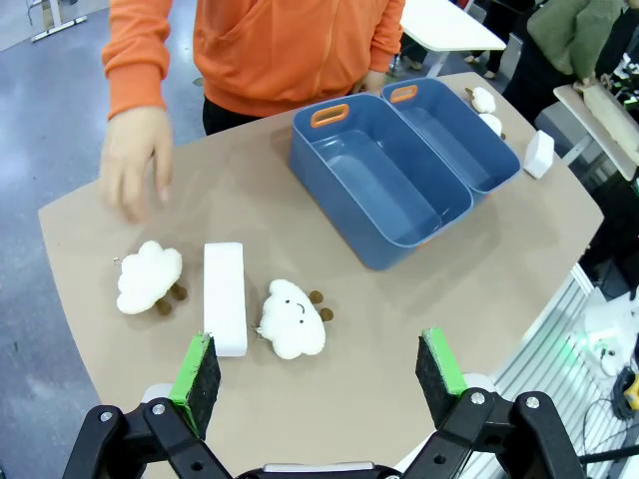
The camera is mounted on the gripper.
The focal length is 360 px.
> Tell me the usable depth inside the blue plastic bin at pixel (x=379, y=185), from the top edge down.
Approx. 88 mm.
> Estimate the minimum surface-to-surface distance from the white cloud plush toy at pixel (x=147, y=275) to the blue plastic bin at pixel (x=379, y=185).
Approx. 220 mm.
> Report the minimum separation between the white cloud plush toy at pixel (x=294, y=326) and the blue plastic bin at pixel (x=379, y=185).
Approx. 111 mm.
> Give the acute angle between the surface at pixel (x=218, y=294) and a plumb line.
Approx. 88 deg.
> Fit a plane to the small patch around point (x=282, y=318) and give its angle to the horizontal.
Approx. 15 deg.
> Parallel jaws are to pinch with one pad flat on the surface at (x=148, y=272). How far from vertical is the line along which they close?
Approx. 17 deg.
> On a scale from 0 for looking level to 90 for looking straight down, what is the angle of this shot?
Approx. 57 deg.
